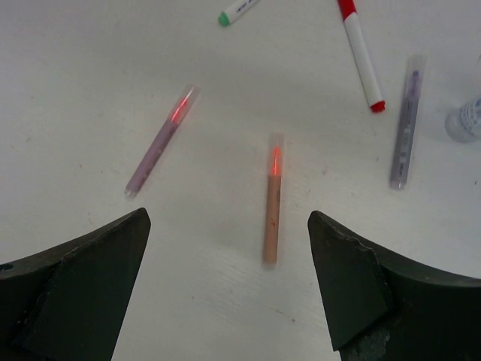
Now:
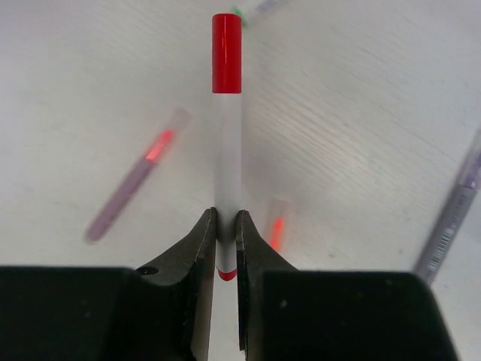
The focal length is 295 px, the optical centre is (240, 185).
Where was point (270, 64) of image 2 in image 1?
[252, 44]
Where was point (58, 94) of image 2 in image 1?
[104, 90]
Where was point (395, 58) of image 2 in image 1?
[337, 25]
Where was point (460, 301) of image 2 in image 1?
[435, 190]
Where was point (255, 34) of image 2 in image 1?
[239, 28]
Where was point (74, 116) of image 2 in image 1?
[116, 103]
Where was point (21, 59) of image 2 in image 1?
[77, 72]
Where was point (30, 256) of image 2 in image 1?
[82, 218]
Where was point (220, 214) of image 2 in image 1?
moved
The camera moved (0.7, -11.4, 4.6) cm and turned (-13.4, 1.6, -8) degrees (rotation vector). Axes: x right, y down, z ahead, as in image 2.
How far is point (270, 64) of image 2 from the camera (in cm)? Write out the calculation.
In image 1: (252, 44)
Lens distortion: small
Without the rotation = (252, 44) rotated by (13.4, -1.6, 8) degrees = (273, -50)
Shift in y = -50 - 64 = -114 px
Pixels from centre = -50 - 185 = -235 px
Depth = (focal length * move down - pixels from centre * move ahead) / shift = (295 * (-11.4) - (-235) * 4.6) / (-114) = (-3363 - (-1081)) / (-114) = -2282 / (-114) = 20.0 cm
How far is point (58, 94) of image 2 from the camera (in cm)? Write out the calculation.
In image 1: (104, 90)
Lens distortion: small
Without the rotation = (104, 90) rotated by (13.4, -1.6, 8) degrees = (98, -18)
Shift in y = -18 - 94 = -112 px
Pixels from centre = -18 - 185 = -203 px
Depth = (focal length * move down - pixels from centre * move ahead) / shift = (295 * (-11.4) - (-203) * 4.6) / (-112) = (-3363 - (-933.8)) / (-112) = -2429.2 / (-112) = 21.7 cm
